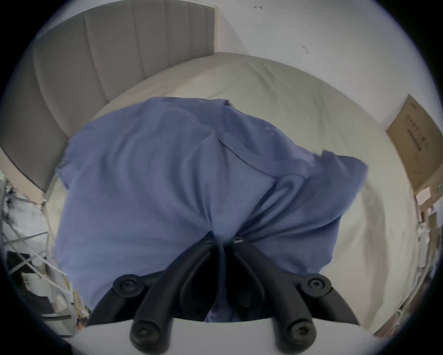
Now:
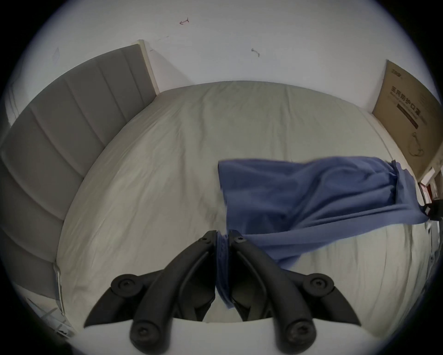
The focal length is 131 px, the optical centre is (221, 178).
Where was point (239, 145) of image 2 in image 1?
[297, 88]
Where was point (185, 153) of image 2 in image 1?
[263, 78]
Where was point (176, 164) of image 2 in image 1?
[258, 80]
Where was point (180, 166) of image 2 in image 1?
[261, 82]
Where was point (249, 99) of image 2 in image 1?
[298, 76]
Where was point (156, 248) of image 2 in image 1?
[253, 103]
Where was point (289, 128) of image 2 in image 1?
[324, 97]
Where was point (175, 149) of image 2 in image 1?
[254, 75]
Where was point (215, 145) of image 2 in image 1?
[282, 83]
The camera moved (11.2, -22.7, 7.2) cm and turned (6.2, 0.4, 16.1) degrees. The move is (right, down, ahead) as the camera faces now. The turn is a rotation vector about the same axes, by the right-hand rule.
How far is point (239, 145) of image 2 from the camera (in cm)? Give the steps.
Match in image 1: (297, 88)
Lens distortion: too large to triangulate
Depth ≈ 25.8 cm
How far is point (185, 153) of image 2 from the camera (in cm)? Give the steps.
Match in image 1: (263, 78)
Lens distortion: too large to triangulate
Depth ≈ 26.0 cm
